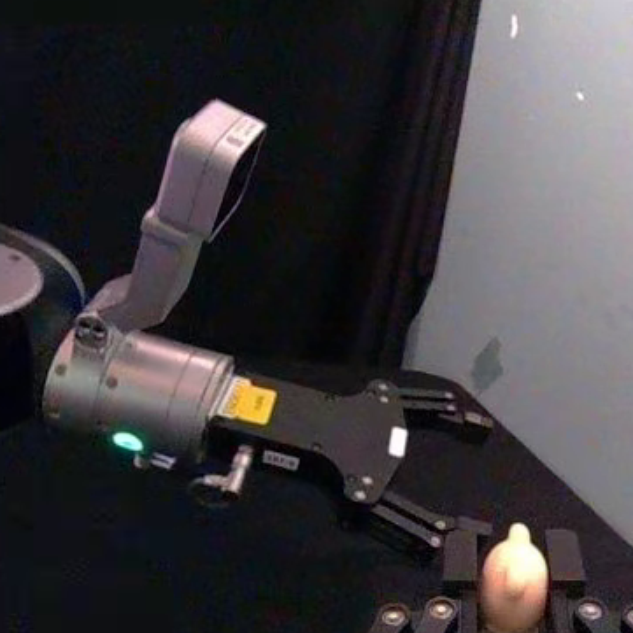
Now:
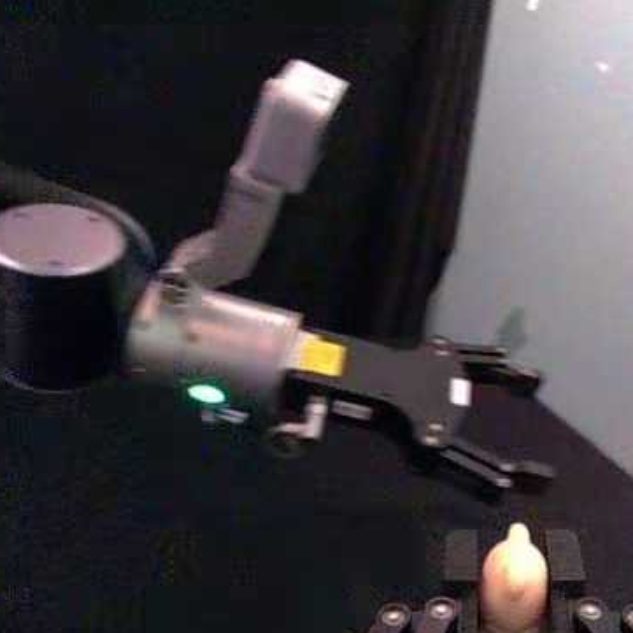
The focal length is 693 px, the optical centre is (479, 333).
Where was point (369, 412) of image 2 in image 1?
[299, 463]
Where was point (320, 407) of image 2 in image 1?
[245, 458]
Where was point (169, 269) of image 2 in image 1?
[84, 312]
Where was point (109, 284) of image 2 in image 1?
[26, 327]
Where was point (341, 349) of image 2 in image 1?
[272, 395]
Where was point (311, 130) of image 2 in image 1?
[225, 175]
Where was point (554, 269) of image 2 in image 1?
[530, 300]
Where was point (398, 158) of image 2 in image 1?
[379, 183]
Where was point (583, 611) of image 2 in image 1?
on the gripper
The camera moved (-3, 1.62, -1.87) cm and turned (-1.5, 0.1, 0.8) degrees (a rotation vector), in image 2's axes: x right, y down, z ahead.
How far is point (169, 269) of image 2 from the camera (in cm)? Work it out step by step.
In image 1: (84, 312)
Lens distortion: small
Corrected for the turn = (84, 312) rotated by (1.5, -0.1, -0.8) degrees = (82, 299)
Shift in x = 82 − 169 = -87 px
Pixels from centre = 82 − 479 = -397 px
Depth = (focal length × move right − pixels from centre × move ahead) / shift = (693 × (-3) − (-397) × (-1.87)) / (-87) = (-2079 − 742.39) / (-87) = -2821.39 / (-87) = 32.4 cm
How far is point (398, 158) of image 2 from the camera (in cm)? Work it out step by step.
In image 1: (379, 183)
Lens distortion: small
Corrected for the turn = (379, 183) rotated by (1.5, -0.1, -0.8) degrees = (375, 165)
Shift in x = 375 − 398 = -23 px
Pixels from centre = 375 − 479 = -104 px
Depth = (focal length × move right − pixels from centre × move ahead) / shift = (693 × (-3) − (-104) × (-1.87)) / (-23) = (-2079 − 194.48) / (-23) = -2273.48 / (-23) = 98.8 cm
